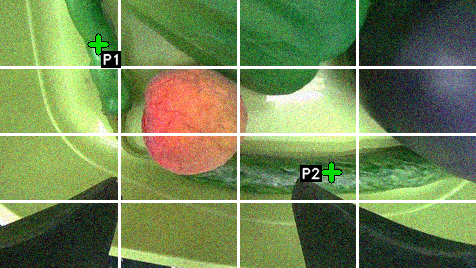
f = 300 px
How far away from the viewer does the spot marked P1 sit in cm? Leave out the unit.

16.3

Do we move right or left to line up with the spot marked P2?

right

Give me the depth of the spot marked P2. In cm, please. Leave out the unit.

20.7

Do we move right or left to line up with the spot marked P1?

left

